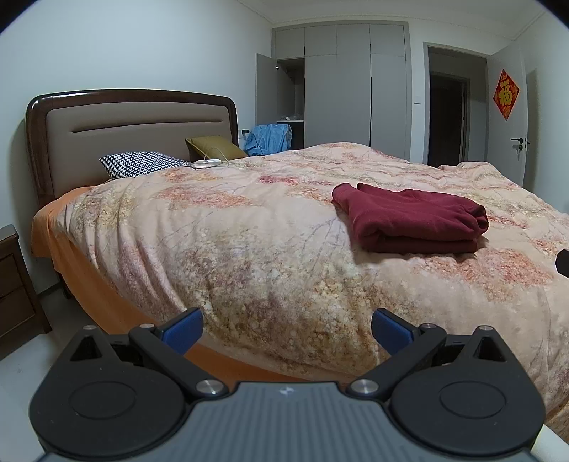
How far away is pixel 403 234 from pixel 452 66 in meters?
4.097

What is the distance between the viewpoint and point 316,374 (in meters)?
0.296

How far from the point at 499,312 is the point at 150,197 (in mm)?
681

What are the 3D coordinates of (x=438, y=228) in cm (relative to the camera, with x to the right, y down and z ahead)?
(19.7, -2.4, 30.6)

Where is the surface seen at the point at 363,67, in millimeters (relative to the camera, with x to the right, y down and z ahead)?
(904, -2153, 2537)

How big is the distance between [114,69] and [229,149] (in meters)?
1.107

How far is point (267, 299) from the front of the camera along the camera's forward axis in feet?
1.031

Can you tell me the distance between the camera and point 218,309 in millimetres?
335

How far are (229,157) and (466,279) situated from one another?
1.757m

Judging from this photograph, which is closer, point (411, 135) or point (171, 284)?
point (171, 284)

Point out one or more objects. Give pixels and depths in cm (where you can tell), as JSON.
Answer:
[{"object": "headboard", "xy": [135, 131], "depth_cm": 132.7}, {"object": "orange sheet", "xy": [106, 302], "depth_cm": 57.9}, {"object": "nightstand", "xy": [15, 284]}]

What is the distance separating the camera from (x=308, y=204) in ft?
1.612

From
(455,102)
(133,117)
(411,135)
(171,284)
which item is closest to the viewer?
(171,284)

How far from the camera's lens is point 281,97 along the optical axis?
3.310 m

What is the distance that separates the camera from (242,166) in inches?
40.45

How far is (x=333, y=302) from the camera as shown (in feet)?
0.949

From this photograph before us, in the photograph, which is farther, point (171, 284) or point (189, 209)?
point (189, 209)

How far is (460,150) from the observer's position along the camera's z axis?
354.8 cm
